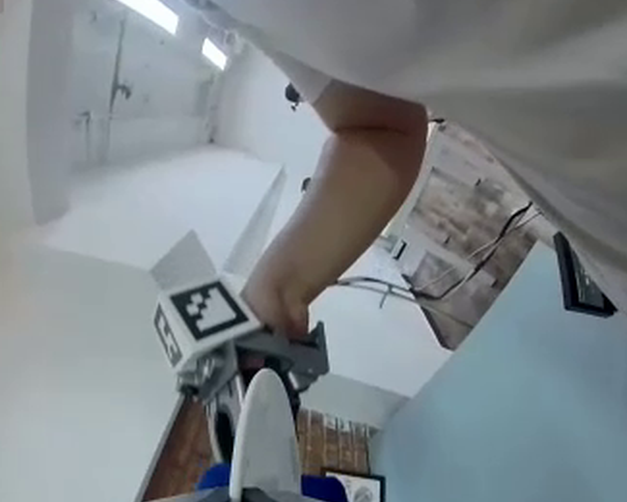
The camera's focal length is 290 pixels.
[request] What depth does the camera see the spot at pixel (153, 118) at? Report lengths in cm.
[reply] 317 cm.
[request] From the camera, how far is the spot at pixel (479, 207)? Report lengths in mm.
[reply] 2316 mm.
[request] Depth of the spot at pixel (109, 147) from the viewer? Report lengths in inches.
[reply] 99 in.
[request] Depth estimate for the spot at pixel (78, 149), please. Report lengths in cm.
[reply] 210 cm.
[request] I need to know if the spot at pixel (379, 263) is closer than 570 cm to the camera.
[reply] Yes.
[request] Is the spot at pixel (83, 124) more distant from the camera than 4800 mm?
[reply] No.
